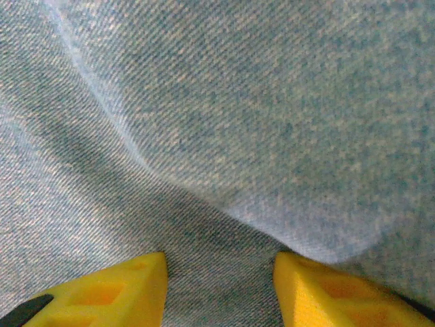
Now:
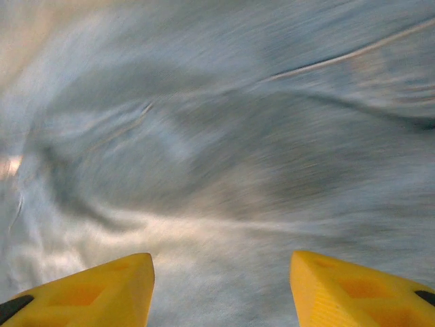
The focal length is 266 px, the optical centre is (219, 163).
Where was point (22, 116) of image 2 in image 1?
out of view
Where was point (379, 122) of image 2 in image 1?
out of view
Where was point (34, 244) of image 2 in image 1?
out of view
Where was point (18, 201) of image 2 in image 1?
out of view
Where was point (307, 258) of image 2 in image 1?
on the gripper
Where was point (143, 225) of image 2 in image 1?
out of view
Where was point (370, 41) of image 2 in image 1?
out of view
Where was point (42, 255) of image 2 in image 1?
out of view
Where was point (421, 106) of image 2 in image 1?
out of view
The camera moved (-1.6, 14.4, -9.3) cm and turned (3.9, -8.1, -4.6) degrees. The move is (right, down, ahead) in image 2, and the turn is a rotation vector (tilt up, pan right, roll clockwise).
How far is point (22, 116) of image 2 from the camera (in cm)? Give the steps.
Same point in image 1: out of view, so can't triangulate
Estimated depth ≈ 30.6 cm
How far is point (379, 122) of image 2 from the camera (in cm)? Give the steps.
Same point in image 1: out of view, so can't triangulate
Estimated depth ≈ 17.1 cm
